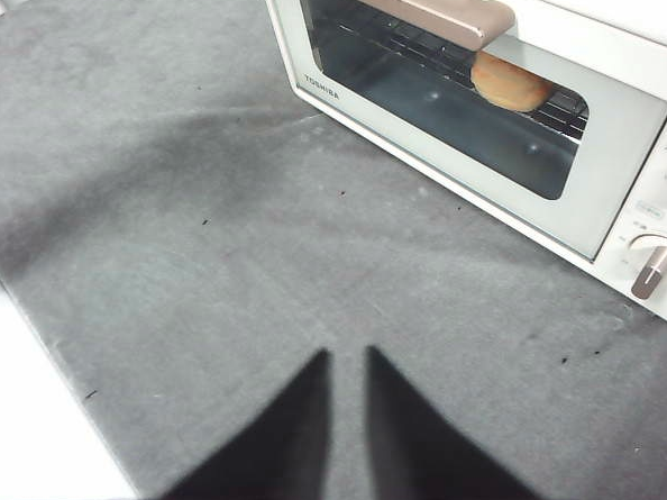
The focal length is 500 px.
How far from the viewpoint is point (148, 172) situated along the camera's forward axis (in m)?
0.485

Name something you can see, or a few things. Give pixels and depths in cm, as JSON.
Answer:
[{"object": "bread", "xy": [511, 84], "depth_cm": 29.5}, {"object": "oven", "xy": [606, 217], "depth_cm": 29.0}]

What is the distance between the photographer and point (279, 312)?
1.266ft

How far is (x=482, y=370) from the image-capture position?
13.36 inches

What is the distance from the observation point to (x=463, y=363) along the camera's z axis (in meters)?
0.344

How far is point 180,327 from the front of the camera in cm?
39.2

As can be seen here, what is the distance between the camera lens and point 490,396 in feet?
1.082

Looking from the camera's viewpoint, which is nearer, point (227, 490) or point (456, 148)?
point (227, 490)

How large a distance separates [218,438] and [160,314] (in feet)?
0.368

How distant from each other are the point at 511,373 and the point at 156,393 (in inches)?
9.71

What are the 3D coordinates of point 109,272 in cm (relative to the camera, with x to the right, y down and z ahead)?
(-18.7, 1.9, 43.0)

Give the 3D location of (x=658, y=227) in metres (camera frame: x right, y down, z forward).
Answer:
(0.171, -0.012, 0.263)

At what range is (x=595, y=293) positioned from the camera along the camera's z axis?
354 mm

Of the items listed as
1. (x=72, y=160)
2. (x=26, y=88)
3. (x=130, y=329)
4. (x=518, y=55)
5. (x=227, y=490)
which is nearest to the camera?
(x=227, y=490)

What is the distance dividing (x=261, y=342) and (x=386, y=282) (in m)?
0.104

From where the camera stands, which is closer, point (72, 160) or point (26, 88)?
point (72, 160)

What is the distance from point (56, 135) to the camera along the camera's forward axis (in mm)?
533

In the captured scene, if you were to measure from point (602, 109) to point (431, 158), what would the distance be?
16.3cm
